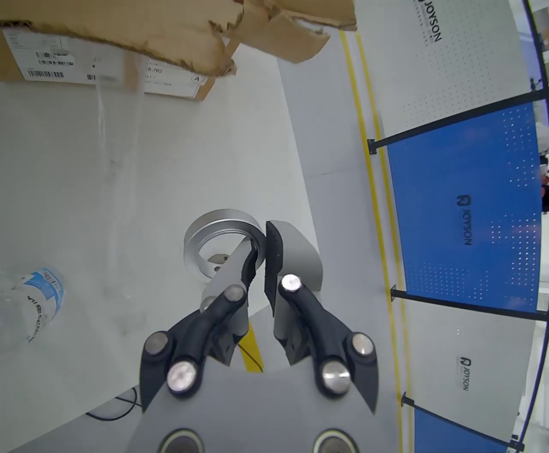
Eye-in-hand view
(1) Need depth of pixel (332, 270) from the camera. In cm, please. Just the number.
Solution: 143.0
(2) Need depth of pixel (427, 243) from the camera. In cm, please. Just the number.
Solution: 162.9
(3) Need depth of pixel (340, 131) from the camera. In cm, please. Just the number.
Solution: 155.4
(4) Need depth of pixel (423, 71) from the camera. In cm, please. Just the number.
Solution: 125.3
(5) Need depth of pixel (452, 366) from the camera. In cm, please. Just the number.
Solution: 176.9
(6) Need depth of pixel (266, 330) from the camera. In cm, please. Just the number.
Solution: 114.3
